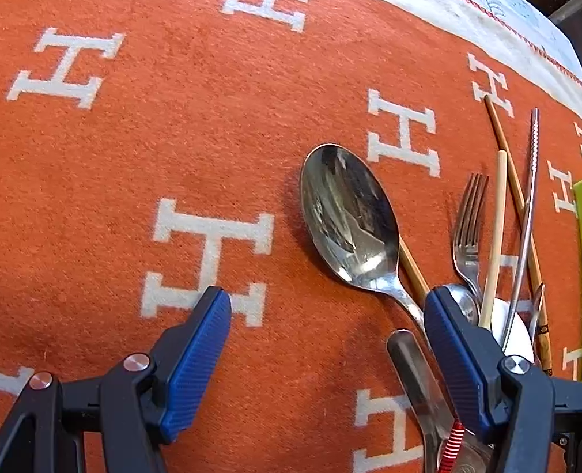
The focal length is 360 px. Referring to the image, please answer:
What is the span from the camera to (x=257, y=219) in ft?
0.46

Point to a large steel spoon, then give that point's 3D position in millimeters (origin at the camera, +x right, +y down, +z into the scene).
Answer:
[349,216], at (23, -8, 140)

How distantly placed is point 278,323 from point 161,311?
44mm

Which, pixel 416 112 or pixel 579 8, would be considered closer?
pixel 416 112

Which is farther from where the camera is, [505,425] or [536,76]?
[536,76]

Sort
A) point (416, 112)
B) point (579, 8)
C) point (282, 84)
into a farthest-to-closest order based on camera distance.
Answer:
point (579, 8) → point (416, 112) → point (282, 84)

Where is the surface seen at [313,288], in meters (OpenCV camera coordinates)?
(0.009, 0.021, 0.142)

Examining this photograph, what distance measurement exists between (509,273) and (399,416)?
4.29 inches

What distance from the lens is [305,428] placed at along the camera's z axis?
0.13 m

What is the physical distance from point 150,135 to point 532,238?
0.23m

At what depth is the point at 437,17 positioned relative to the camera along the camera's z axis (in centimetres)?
21.7

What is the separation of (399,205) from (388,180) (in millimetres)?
13

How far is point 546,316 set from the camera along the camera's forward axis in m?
0.18

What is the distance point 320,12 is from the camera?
17.7 cm

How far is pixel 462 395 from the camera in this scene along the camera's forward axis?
7.8cm

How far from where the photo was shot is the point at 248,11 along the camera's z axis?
161 millimetres

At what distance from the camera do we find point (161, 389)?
74 millimetres

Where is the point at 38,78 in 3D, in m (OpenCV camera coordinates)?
(-0.116, -0.066, 0.118)
